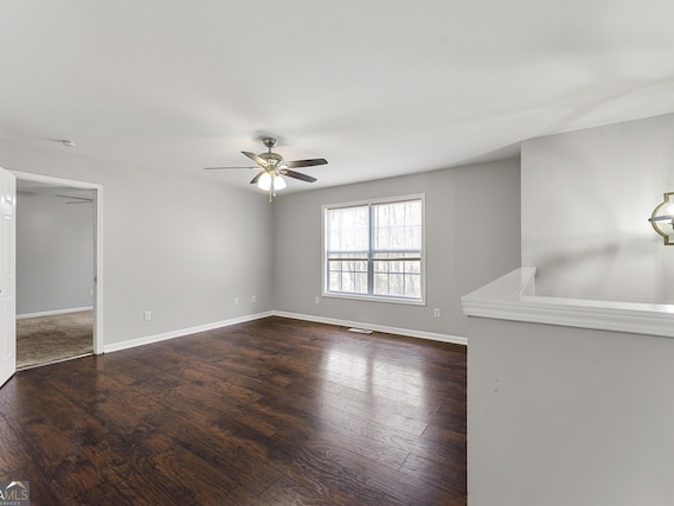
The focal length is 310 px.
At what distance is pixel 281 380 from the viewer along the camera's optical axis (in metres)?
3.09

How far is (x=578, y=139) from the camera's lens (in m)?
3.11

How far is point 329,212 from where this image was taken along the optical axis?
574 centimetres

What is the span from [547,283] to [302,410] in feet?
9.09

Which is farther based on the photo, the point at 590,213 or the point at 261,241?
the point at 261,241

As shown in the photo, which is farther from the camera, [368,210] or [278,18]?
[368,210]

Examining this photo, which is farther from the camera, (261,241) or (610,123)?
(261,241)

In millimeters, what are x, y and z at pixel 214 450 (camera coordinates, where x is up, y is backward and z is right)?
(-1278, -1983, -791)

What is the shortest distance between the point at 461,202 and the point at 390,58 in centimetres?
284

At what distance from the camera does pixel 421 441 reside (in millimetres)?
2099

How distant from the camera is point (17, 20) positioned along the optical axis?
5.29 feet

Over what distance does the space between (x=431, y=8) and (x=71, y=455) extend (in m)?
3.32

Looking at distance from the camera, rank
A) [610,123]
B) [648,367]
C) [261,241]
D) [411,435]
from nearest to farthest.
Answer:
1. [648,367]
2. [411,435]
3. [610,123]
4. [261,241]

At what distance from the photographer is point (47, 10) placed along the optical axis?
1.55m

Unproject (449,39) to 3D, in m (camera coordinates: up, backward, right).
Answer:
(1.24, -1.80, 0.65)

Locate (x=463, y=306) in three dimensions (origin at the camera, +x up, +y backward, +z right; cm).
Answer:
(-21, -122, 50)

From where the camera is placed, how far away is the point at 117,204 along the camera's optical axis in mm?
4070

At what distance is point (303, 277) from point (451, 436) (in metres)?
4.16

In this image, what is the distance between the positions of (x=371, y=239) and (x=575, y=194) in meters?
2.83

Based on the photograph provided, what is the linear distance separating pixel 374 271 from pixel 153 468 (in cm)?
397

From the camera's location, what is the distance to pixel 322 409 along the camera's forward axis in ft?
8.27

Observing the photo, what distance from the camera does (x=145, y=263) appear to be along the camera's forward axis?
436 centimetres

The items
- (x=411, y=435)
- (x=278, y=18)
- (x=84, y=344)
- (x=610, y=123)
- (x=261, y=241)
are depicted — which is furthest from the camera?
(x=261, y=241)
